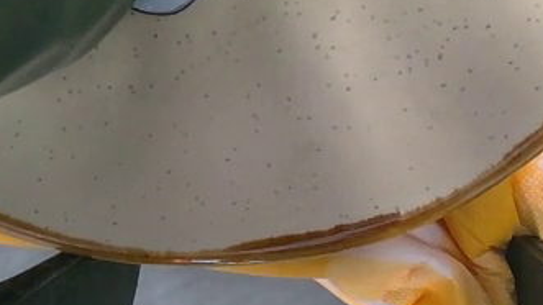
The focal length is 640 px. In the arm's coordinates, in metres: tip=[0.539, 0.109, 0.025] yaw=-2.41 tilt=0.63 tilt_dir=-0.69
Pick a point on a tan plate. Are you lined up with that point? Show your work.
Tan plate: pixel (348, 86)
Where the gripper would land, going straight down: (318, 248)
Gap right in the image ≈ 0.009 m
Gap up in the image ≈ 0.042 m
Image right, in the arm's axes = (cos(yaw), sin(yaw)) = (cos(-2.41), sin(-2.41)) = (-0.744, -0.668)
Image up, in the arm's axes = (-sin(yaw), cos(yaw)) = (0.668, -0.744)
Move = gap right × image right + gap up × image up = 0.009 × (-0.744, -0.668) + 0.042 × (0.668, -0.744) = (0.021, -0.037) m
Target = tip + move = (0.539, 0.109) + (0.021, -0.037) = (0.560, 0.072) m
Distance to move = √(0.021² + (-0.037)²) = 0.043 m
Lined up (within 0.02 m)? 0.043 ≥ 0.02, so no
